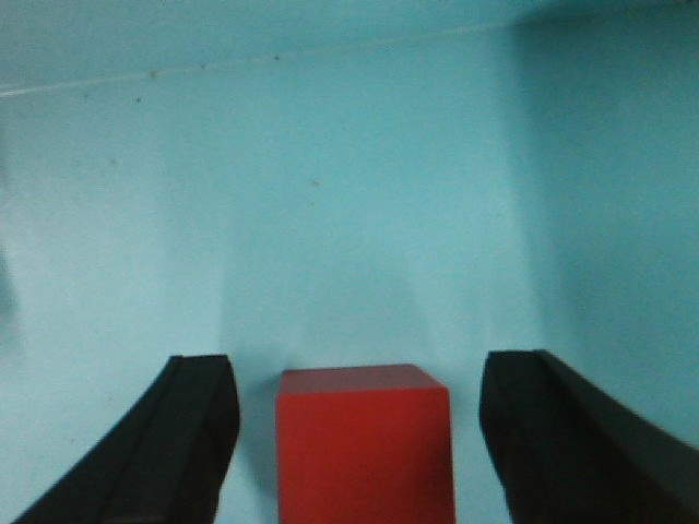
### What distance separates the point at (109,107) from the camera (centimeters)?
14.9 cm

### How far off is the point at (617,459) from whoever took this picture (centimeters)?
7.5 cm

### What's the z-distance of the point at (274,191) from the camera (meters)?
0.151 m

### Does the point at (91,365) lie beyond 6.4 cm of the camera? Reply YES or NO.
YES

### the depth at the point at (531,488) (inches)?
3.2 in

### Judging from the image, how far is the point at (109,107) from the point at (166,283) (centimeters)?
5.1 cm

